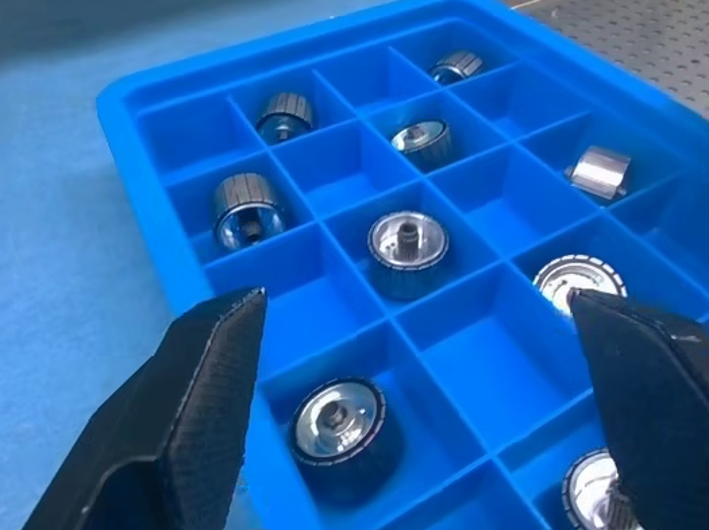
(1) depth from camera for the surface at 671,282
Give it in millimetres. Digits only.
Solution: 202
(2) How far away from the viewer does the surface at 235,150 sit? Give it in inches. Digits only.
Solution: 11.7
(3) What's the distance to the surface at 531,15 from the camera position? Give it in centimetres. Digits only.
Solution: 42.8
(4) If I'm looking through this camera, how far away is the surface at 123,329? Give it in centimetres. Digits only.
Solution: 23.9
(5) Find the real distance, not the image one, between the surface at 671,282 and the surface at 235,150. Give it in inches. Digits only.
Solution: 8.8
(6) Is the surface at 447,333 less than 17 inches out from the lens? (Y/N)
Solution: Y
